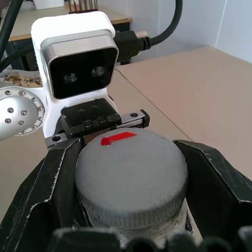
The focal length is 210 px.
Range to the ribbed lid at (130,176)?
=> Around 8.0 centimeters
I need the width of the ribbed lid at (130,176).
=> Around 4.3 centimeters
